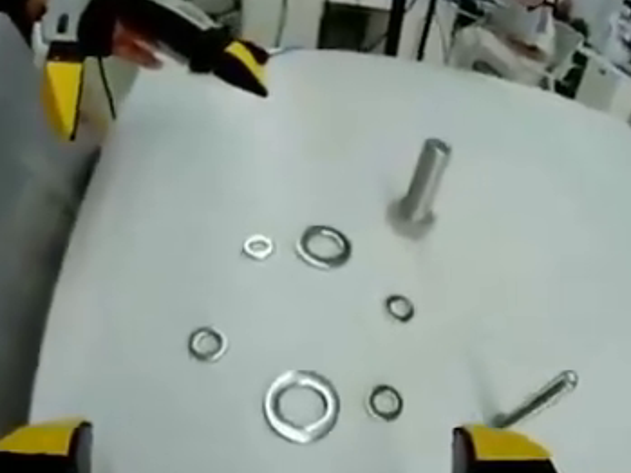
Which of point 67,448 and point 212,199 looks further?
point 212,199

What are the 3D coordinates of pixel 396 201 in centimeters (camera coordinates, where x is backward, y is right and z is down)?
(-29.2, 6.3, -2.7)

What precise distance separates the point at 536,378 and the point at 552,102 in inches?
26.39

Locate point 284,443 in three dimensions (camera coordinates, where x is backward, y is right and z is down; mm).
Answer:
(-153, -11, 92)

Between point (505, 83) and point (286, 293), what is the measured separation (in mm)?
659

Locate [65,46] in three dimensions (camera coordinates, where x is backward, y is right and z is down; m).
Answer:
(-0.164, -0.134, -0.113)

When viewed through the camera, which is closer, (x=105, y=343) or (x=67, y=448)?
(x=67, y=448)

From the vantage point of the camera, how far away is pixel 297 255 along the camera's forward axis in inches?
9.30

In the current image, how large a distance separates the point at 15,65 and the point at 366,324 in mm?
317

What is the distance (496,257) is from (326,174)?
14.7 cm

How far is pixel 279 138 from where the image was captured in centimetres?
33.8

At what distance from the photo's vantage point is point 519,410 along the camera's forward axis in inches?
6.06

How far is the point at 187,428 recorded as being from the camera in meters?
0.149

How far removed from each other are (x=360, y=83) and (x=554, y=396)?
43.1 cm

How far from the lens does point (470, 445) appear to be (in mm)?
82

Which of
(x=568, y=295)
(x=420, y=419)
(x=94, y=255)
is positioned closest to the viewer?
(x=420, y=419)

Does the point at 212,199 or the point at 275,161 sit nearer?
the point at 212,199

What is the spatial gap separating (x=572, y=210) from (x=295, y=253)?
311 millimetres

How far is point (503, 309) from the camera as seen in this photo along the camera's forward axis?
230 mm

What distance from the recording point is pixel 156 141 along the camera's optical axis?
0.313m

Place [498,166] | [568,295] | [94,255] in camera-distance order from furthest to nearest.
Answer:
1. [498,166]
2. [568,295]
3. [94,255]

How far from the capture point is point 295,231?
0.823ft

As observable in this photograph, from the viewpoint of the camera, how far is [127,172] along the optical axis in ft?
0.907
